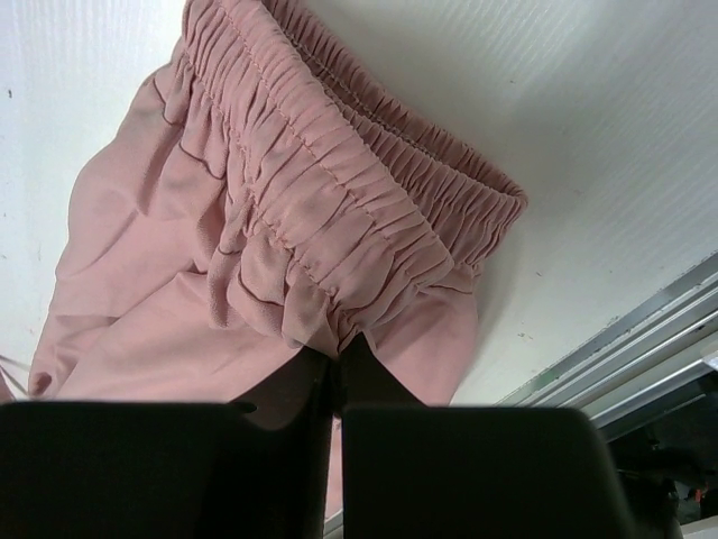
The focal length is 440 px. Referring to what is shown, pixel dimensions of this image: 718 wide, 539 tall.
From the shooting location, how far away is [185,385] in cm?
23.6

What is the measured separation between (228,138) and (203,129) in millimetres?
17

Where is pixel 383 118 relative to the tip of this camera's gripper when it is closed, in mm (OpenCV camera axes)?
(15, -75, 12)

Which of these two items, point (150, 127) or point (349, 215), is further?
point (150, 127)

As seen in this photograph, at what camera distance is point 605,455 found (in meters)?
0.032

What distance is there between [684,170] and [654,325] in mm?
82

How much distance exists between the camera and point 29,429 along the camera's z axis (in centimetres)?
3.2

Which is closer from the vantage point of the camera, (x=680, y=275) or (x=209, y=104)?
(x=209, y=104)

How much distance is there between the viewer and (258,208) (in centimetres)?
13.9

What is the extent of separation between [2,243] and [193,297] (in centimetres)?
15.9

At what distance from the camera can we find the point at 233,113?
0.473ft

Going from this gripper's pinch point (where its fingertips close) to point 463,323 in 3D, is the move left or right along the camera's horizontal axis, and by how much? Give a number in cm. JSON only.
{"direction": "right", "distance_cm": 5.1}

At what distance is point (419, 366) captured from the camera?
0.641 ft

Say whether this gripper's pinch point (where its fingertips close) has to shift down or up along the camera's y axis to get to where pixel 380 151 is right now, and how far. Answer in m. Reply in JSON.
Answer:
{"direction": "up", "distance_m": 0.059}

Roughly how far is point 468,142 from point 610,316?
0.108 meters

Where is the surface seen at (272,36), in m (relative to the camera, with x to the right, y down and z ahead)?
(-0.026, -0.072, 0.130)

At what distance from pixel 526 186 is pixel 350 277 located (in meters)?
0.092

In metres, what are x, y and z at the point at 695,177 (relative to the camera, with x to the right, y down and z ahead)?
(0.122, -0.036, 0.157)

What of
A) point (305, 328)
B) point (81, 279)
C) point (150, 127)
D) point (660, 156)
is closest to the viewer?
point (305, 328)

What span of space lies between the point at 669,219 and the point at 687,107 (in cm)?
4.3

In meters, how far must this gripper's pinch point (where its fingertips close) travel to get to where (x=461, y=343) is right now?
0.067

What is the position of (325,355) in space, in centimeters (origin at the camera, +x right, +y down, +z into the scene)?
(-0.8, 1.9, 10.7)

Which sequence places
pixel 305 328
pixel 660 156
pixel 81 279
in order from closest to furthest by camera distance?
pixel 305 328, pixel 660 156, pixel 81 279

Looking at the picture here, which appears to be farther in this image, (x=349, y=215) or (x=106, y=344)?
(x=106, y=344)

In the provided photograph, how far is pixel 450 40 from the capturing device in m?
0.148

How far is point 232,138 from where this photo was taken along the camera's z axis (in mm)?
152

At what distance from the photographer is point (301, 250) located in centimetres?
12.9
